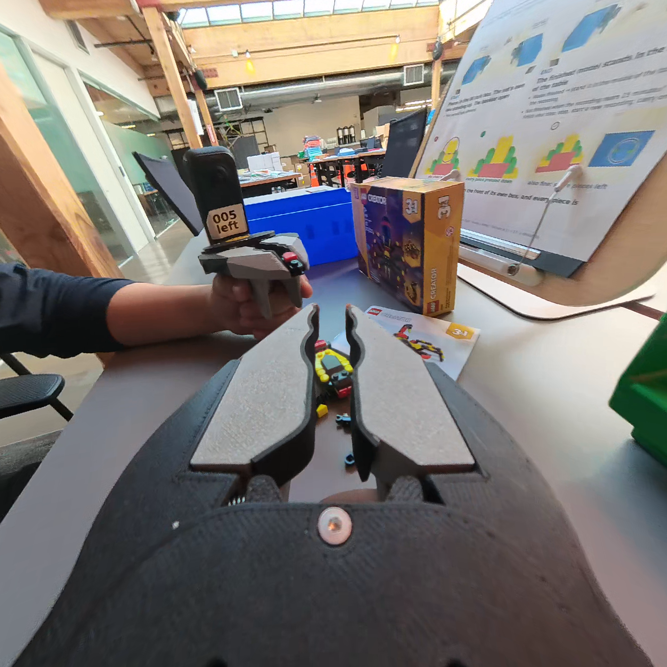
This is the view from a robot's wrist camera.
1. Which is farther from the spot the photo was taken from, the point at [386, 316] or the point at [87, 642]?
point at [386, 316]
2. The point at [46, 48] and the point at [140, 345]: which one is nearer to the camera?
point at [140, 345]
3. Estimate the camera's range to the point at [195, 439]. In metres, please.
0.07
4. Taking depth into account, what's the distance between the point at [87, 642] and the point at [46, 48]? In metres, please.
5.68
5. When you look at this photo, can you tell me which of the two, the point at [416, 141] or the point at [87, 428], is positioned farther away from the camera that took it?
point at [416, 141]
